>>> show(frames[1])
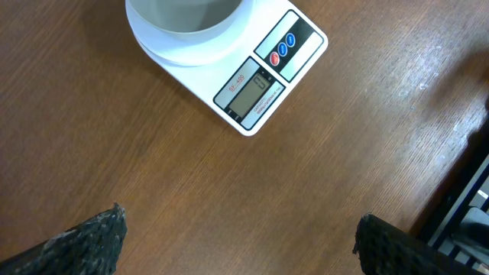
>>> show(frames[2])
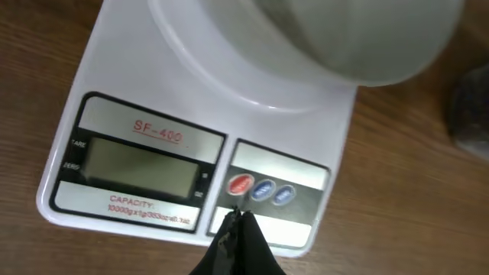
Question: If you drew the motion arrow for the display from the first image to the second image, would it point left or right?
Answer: Left.

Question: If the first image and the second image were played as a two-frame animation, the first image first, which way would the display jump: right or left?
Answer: Left.

